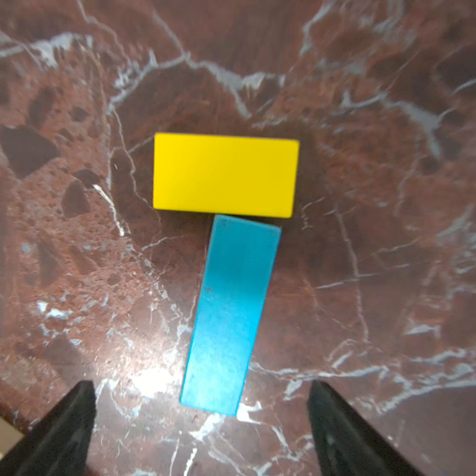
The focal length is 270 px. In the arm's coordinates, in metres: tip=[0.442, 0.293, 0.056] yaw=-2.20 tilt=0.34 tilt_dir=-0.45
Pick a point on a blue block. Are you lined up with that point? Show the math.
Blue block: at (244, 240)
Spot straight below the gripper: (206, 344)
Offset right in the image ≈ 0.016 m
Offset up in the image ≈ 0.046 m
Image right, in the arm's axes = (cos(yaw), sin(yaw)) = (cos(-2.20), sin(-2.20)) = (-0.589, -0.808)
Image up, in the arm's axes = (-sin(yaw), cos(yaw)) = (0.808, -0.589)
Move = offset right × image right + offset up × image up = 0.016 × (-0.589, -0.808) + 0.046 × (0.808, -0.589) = (0.028, -0.040) m
Goal = tip + move = (0.442, 0.293) + (0.028, -0.040) = (0.470, 0.253) m
Length of the move = √(0.028² + (-0.040)²) = 0.049 m
Lined up (within 0.02 m)? 0.049 ≥ 0.02, so no
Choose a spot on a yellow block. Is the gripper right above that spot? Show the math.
Yellow block: at (215, 174)
Spot straight below the gripper: (206, 344)
Offset right in the image ≈ 0.003 m
Offset up in the image ≈ 0.073 m
Image right, in the arm's axes = (cos(yaw), sin(yaw)) = (cos(-2.20), sin(-2.20)) = (-0.589, -0.808)
Image up, in the arm's axes = (-sin(yaw), cos(yaw)) = (0.808, -0.589)
Move = offset right × image right + offset up × image up = 0.003 × (-0.589, -0.808) + 0.073 × (0.808, -0.589) = (0.057, -0.045) m
Goal = tip + move = (0.442, 0.293) + (0.057, -0.045) = (0.499, 0.248) m
Length of the move = √(0.057² + (-0.045)²) = 0.073 m
Lined up (within 0.02 m)? 0.073 ≥ 0.02, so no
